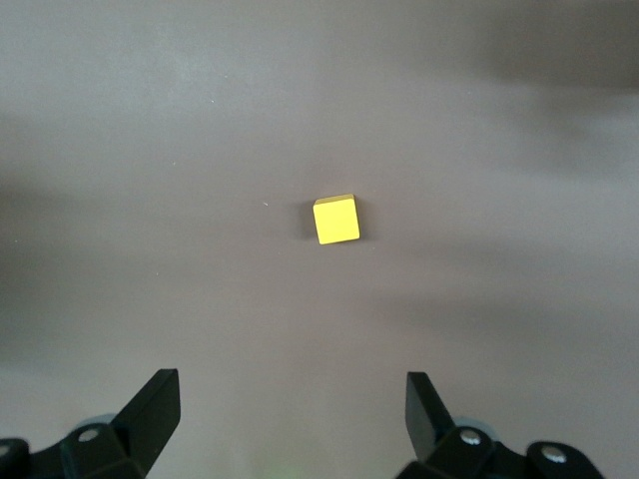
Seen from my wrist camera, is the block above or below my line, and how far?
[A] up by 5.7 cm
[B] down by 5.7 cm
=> A
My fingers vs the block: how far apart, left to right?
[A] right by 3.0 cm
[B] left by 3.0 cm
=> A
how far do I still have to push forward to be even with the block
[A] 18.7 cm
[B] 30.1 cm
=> B
